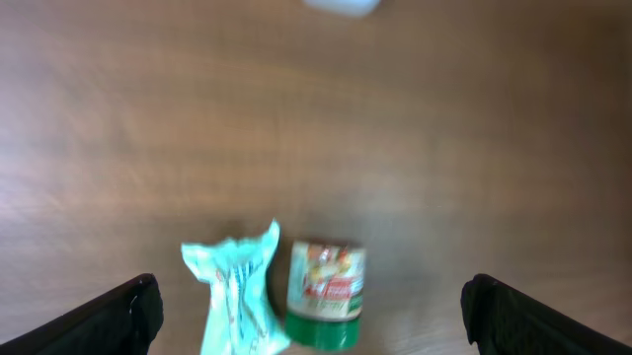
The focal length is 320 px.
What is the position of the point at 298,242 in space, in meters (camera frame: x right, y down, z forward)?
(-0.019, 0.065, 0.327)

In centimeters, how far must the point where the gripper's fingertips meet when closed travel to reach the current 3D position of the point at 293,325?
20.8

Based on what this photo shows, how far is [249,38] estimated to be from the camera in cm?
32.7

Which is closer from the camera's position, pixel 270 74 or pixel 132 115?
pixel 132 115

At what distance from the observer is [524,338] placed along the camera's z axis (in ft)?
0.238

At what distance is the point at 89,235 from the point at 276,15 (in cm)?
27.5

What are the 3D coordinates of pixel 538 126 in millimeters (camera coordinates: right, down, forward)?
(370, -87, 531)

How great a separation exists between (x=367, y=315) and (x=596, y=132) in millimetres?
602

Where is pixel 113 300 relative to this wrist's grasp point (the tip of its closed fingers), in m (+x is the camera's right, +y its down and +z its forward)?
(-0.047, -0.005, -0.020)

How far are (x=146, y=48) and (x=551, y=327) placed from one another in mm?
332

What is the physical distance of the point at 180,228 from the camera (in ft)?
0.924

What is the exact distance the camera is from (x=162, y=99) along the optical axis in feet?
0.938

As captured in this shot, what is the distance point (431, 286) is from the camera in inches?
15.58

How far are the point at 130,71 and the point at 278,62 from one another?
140mm

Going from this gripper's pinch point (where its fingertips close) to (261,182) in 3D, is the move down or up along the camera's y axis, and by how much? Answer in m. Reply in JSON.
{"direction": "up", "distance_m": 0.029}

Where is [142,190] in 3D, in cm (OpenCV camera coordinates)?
(-14.9, 1.1, 27.2)

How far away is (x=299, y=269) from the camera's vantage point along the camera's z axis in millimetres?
284

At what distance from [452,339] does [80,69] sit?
0.492 metres

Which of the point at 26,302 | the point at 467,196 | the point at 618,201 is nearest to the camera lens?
the point at 26,302

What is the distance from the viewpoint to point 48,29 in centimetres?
25.5

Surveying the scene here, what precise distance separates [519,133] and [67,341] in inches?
23.16

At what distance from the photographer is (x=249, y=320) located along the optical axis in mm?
270

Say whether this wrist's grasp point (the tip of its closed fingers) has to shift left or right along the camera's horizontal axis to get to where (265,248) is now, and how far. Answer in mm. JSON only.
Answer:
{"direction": "left", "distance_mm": 47}

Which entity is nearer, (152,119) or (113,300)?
(113,300)

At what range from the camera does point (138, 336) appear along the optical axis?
85 mm

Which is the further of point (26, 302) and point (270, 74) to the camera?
point (270, 74)

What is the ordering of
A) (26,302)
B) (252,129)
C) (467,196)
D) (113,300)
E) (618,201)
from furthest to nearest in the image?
1. (618,201)
2. (467,196)
3. (252,129)
4. (26,302)
5. (113,300)
